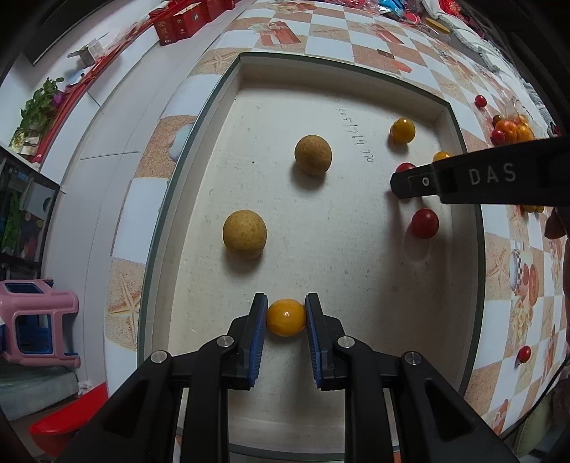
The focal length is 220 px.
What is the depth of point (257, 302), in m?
0.11
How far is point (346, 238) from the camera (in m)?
0.14
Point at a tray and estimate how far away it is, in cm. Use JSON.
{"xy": [200, 228], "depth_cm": 13.7}
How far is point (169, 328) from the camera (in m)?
0.12
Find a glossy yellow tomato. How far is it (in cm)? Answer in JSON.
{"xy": [287, 318], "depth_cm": 10.7}
